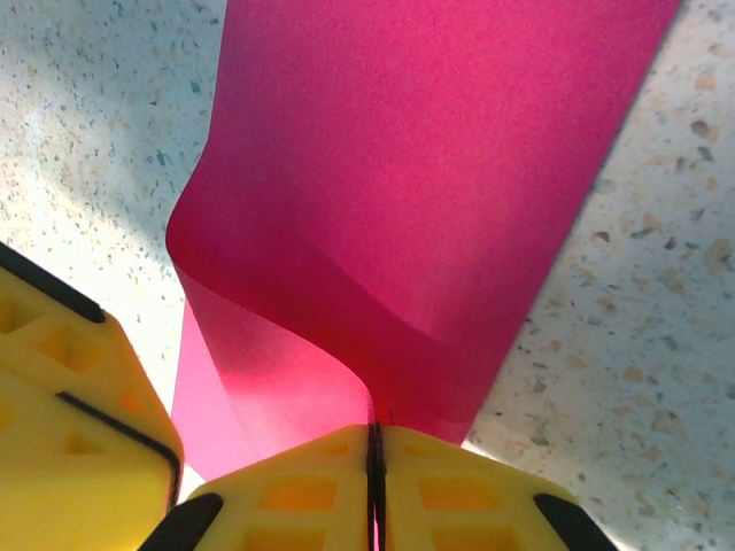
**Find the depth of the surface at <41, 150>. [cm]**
17.7cm

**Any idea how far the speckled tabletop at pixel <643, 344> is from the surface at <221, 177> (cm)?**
10.7cm

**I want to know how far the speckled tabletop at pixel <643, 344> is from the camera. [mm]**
76mm

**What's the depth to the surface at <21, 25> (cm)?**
16.6cm

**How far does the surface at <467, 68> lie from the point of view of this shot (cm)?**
8.3cm

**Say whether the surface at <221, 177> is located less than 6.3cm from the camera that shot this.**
no

